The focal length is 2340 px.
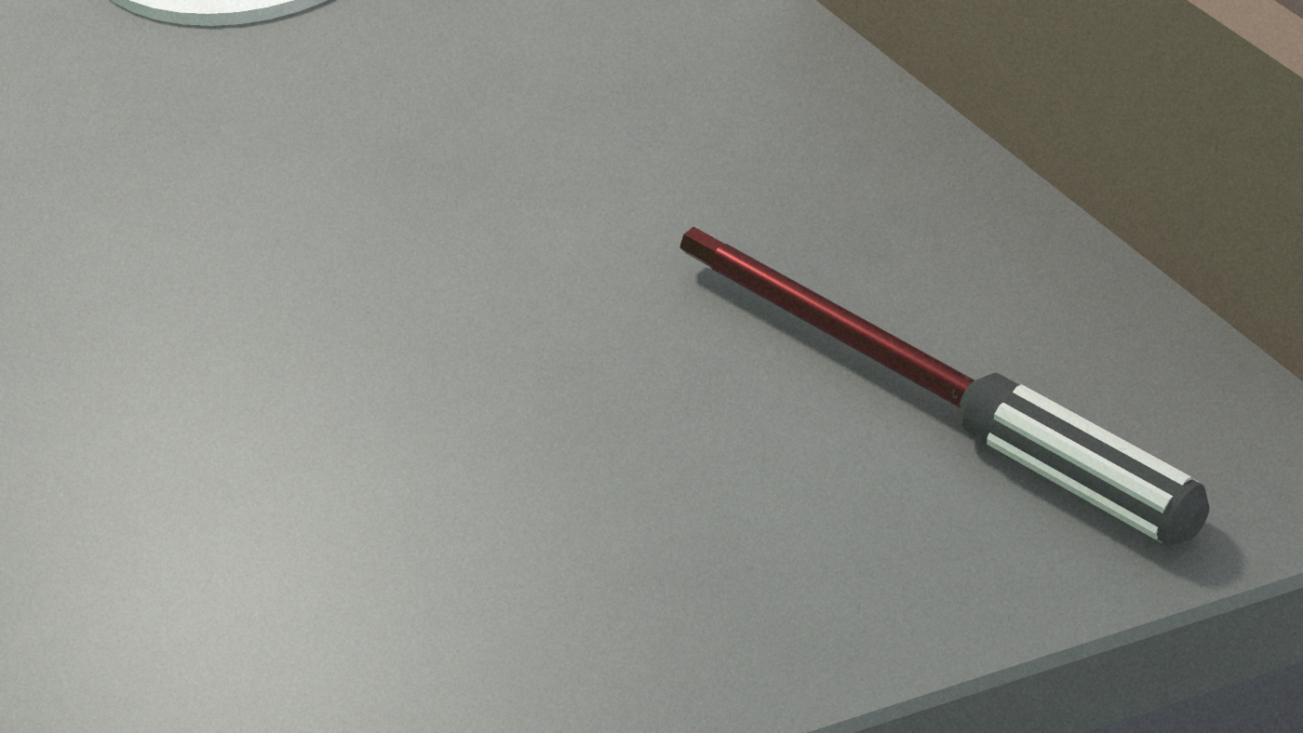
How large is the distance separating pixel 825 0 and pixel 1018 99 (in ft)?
0.257

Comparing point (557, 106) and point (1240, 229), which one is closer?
point (1240, 229)

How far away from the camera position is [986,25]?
552mm

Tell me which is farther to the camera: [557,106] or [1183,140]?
[557,106]

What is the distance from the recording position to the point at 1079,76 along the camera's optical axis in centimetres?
52.9

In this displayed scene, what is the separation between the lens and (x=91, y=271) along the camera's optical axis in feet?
1.835

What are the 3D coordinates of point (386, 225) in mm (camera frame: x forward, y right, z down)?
(564, -64, -34)

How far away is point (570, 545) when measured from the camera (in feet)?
1.602

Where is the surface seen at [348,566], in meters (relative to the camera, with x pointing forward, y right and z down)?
(0.488, -0.063, 0.042)

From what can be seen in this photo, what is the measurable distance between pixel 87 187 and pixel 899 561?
0.233m

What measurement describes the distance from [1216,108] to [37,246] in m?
0.279

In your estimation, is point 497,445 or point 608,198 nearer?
point 497,445

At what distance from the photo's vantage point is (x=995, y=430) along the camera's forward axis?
490mm

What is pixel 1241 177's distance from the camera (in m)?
0.494

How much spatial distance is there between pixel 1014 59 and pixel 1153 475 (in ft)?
0.400

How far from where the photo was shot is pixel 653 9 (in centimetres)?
61.8

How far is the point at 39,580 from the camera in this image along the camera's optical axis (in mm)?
491
